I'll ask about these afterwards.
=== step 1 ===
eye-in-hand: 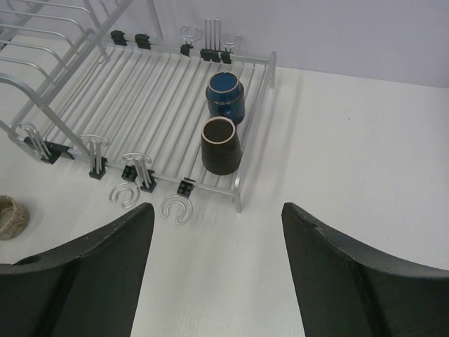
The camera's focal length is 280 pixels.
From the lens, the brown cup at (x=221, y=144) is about 387 mm away.
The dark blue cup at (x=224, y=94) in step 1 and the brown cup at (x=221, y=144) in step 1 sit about 94 mm from each other.
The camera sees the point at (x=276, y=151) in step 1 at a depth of 520 mm.
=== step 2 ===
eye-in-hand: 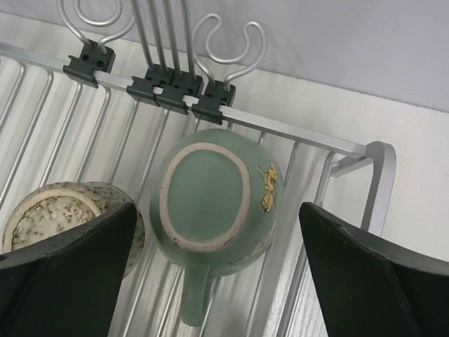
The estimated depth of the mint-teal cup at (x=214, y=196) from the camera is 126 mm.
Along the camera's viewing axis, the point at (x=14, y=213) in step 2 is 152 mm out.
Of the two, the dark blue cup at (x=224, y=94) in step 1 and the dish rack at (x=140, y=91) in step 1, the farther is the dish rack.
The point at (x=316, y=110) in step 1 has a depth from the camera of 561 mm.
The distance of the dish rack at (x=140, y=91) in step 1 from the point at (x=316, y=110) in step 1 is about 384 mm.
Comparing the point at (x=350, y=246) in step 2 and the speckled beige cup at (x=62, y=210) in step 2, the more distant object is the speckled beige cup at (x=62, y=210) in step 2.
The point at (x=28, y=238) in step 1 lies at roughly 467 mm from the camera.
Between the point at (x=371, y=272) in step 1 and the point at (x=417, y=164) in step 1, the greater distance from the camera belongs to the point at (x=417, y=164) in step 1.
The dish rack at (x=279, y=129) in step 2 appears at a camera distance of 168 mm.
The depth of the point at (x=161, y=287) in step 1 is 416 mm.
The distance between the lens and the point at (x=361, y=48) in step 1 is 540 mm.
